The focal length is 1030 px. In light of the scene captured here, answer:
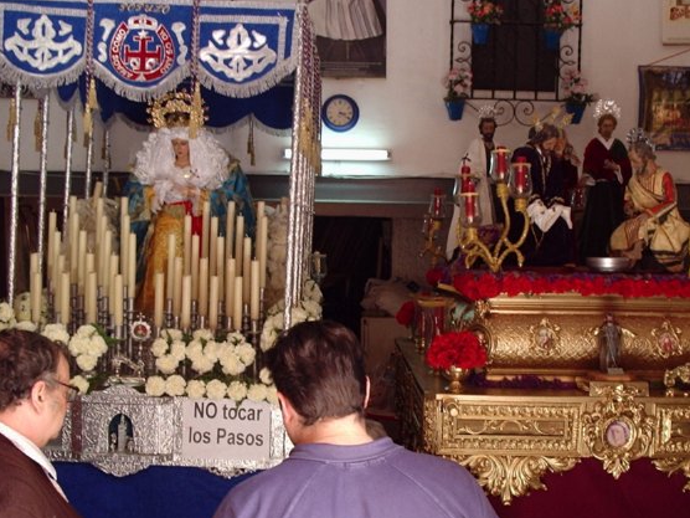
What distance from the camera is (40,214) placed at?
5.79 m

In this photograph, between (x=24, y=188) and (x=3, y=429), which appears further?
(x=24, y=188)

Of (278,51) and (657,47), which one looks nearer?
(278,51)

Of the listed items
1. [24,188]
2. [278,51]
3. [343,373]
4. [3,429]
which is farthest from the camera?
[24,188]

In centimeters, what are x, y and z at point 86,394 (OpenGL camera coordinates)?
(-126, -66, -500)

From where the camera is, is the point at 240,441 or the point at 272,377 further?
the point at 240,441

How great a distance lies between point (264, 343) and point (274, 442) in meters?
0.49

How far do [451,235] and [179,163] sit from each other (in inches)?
103

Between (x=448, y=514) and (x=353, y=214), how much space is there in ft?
22.6

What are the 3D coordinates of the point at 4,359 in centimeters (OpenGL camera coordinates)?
(-86, -25, -259)

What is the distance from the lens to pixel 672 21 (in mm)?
8766

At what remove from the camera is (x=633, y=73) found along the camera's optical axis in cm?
881

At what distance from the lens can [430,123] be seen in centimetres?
888

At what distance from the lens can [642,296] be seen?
17.8 ft

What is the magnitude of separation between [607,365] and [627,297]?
15.2 inches

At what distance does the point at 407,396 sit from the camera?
672cm

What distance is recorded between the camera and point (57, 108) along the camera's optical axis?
28.8ft

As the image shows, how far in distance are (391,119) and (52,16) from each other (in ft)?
14.2

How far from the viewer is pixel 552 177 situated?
6674 millimetres

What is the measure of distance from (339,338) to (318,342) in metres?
0.05

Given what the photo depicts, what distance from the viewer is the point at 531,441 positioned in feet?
17.0

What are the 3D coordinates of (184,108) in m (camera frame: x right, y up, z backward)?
(-1.02, 0.95, -6.50)

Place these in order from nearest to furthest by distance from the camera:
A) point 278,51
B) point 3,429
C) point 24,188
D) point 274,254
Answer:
point 3,429 → point 278,51 → point 274,254 → point 24,188
